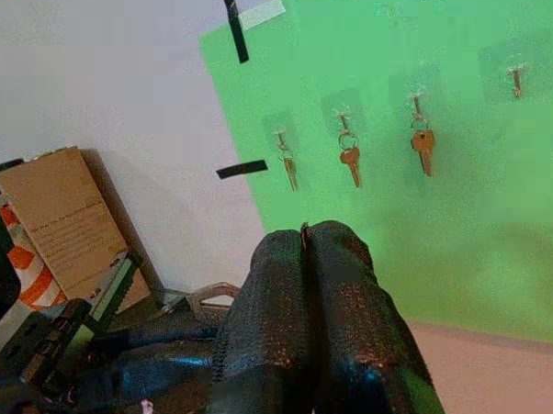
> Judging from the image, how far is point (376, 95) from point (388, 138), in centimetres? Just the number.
4.9
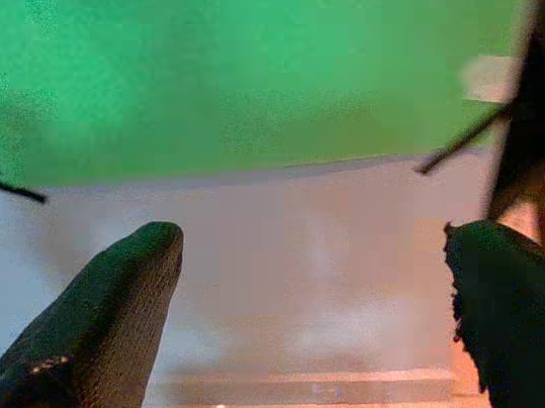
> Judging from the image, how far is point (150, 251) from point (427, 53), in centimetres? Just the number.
36.1
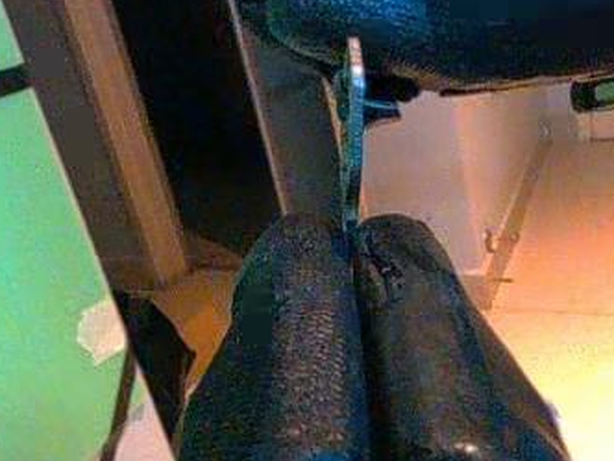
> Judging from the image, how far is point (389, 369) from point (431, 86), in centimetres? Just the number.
5.7
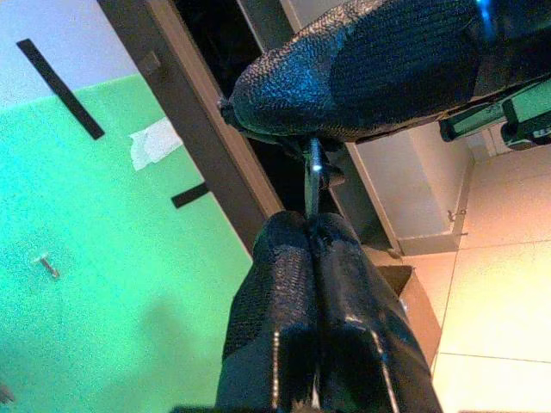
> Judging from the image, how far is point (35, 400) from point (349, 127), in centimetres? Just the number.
40.4
